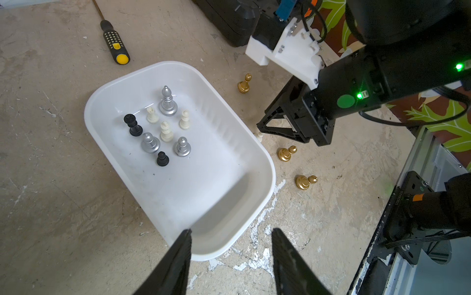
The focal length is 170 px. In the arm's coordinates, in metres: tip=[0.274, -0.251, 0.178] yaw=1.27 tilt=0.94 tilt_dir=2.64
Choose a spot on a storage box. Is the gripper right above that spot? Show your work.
Storage box: pixel (209, 189)
Spot straight below the gripper: (204, 233)
Gap right in the image ≈ 0.004 m
Gap up in the image ≈ 0.059 m
Image right, in the arm's axes = (cos(yaw), sin(yaw)) = (cos(1.27), sin(1.27)) = (0.296, 0.955)
Image up, in the arm's axes = (-sin(yaw), cos(yaw)) = (-0.955, 0.296)
Move = gap right * image right + gap up * image up = 0.004 * (0.296, 0.955) + 0.059 * (-0.955, 0.296) = (-0.055, 0.021) m
New position = tip + move = (0.274, -0.251) + (-0.055, 0.021) = (0.219, -0.230) m
Length of the move = sqrt((-0.055)^2 + 0.021^2) = 0.059 m
Lined up (within 0.02 m)? 0.059 >= 0.02, so no
